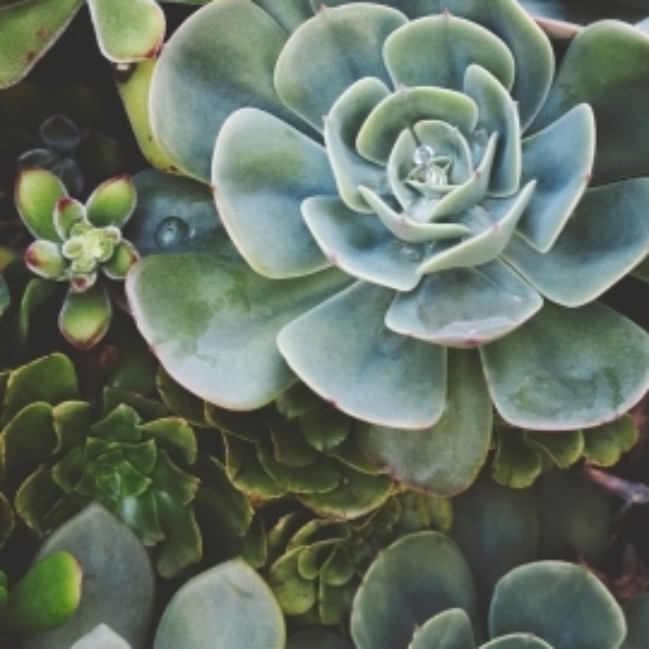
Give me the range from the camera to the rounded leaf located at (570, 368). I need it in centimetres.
57.8
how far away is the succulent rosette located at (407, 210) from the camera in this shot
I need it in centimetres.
58.3
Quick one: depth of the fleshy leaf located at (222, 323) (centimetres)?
58.2
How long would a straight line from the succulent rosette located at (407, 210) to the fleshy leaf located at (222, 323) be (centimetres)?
5.8
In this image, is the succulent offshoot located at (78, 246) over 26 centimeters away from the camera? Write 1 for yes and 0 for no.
1
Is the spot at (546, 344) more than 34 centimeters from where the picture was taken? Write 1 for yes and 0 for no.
1
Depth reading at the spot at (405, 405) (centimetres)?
56.2
